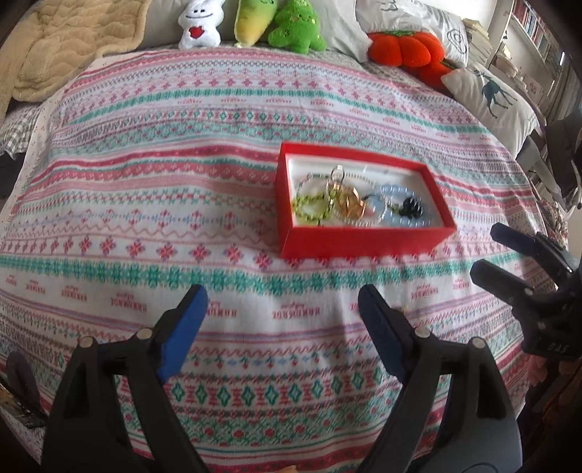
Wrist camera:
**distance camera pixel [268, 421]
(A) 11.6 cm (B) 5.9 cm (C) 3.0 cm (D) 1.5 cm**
(A)

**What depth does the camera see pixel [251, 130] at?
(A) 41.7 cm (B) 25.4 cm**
(B)

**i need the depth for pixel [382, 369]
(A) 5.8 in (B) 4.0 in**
(A)

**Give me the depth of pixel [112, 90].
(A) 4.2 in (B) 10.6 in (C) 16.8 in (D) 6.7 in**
(B)

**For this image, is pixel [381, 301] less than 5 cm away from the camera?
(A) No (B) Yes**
(A)

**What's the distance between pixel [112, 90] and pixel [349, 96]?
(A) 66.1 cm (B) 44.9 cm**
(B)

